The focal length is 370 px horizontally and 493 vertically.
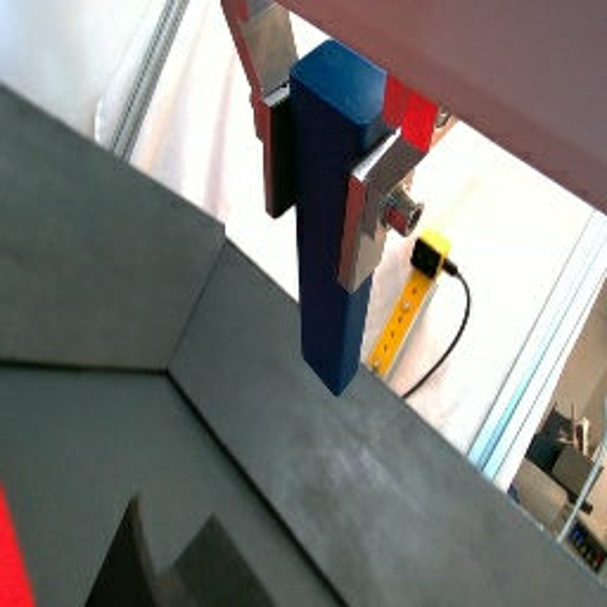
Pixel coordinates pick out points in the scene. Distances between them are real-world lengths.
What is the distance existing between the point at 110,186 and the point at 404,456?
44.2 centimetres

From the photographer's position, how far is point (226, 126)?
2.763ft

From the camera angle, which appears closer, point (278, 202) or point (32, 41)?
point (278, 202)

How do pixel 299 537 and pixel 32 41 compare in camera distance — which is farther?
pixel 32 41

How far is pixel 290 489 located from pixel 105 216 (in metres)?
0.328

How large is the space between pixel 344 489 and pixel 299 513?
0.186ft

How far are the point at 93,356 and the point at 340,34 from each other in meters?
0.416

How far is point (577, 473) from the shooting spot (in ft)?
10.172

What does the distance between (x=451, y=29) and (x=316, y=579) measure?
405 mm

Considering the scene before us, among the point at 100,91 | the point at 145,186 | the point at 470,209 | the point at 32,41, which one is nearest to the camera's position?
the point at 145,186

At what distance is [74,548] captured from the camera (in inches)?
9.98

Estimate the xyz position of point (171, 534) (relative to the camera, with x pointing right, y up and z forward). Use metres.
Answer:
(-0.106, -0.146, 0.313)

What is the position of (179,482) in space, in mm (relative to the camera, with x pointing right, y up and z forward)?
(-116, -131, 367)

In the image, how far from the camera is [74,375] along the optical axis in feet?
1.278

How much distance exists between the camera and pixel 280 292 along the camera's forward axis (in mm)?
594

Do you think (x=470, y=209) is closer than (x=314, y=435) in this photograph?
No

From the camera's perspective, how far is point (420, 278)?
55.8cm

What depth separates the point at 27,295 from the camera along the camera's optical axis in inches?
14.05

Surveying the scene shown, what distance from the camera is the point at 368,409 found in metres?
0.488

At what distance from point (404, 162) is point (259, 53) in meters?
0.052

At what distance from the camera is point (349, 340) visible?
18.3cm

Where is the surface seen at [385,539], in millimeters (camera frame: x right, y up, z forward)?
(97, -190, 402)

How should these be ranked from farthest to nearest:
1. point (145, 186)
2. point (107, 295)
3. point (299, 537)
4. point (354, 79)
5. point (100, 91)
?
point (100, 91) > point (145, 186) > point (107, 295) > point (299, 537) > point (354, 79)
